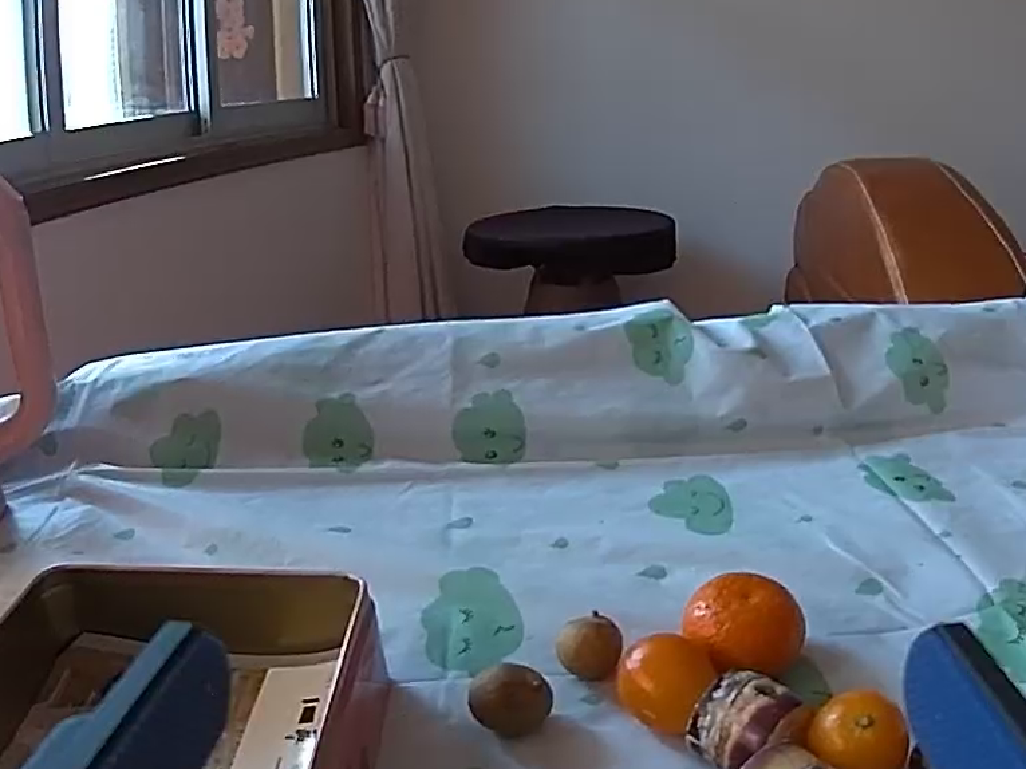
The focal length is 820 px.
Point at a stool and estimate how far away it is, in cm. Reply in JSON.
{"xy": [575, 251], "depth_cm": 209.0}
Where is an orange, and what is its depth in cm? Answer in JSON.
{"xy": [746, 619], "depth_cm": 28.4}
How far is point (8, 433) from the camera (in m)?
0.402
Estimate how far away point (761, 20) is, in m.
2.278
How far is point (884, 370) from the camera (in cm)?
50.6
